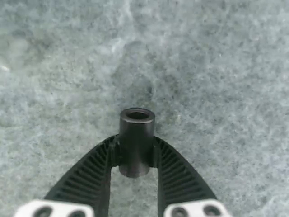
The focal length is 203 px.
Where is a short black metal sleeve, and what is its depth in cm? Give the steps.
Pixel: (136, 131)
Edge pixels: (136, 107), (136, 177)
Span in pixels = 177 - 107 = 70 px
Physical span ~ 3.8 cm
Distance = focal length * physical span / span in pixels = 203 * 3.8 / 70 = 11.0 cm
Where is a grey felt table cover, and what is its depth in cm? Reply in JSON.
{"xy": [217, 68], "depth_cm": 12.6}
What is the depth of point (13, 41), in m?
0.12
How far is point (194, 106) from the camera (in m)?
0.13
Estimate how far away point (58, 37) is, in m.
0.12
